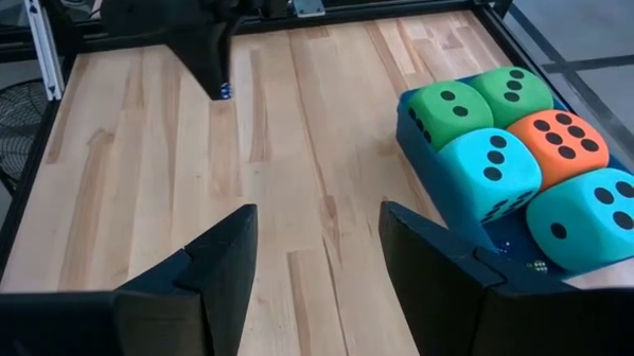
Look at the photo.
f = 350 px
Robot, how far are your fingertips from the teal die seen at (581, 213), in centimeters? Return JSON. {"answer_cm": 33.6}
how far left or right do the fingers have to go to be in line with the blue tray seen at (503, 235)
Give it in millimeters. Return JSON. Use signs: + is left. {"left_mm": -223}
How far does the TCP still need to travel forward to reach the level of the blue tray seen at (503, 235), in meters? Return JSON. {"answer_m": 0.234}
